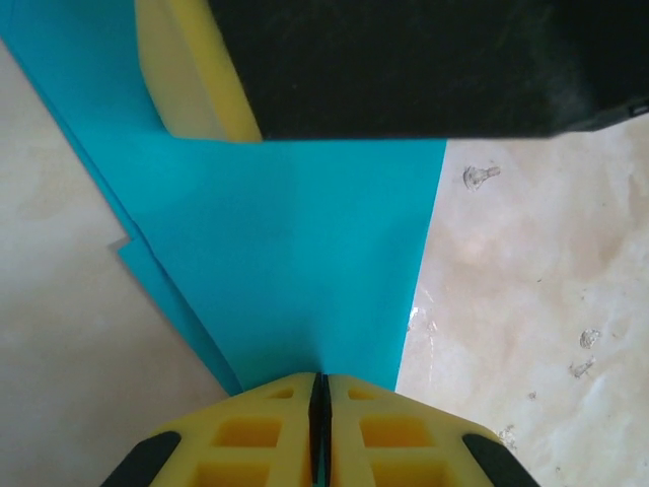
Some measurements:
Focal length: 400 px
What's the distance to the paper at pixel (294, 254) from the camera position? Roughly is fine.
The camera is 9 cm from the paper at pixel (294, 254).

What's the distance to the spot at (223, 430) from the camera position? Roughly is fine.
The camera is 7 cm from the spot at (223, 430).

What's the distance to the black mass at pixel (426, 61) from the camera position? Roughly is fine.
The camera is 4 cm from the black mass at pixel (426, 61).

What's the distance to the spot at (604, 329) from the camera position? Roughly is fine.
The camera is 14 cm from the spot at (604, 329).

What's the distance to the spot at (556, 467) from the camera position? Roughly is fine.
The camera is 13 cm from the spot at (556, 467).

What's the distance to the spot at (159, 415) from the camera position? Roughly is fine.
The camera is 8 cm from the spot at (159, 415).

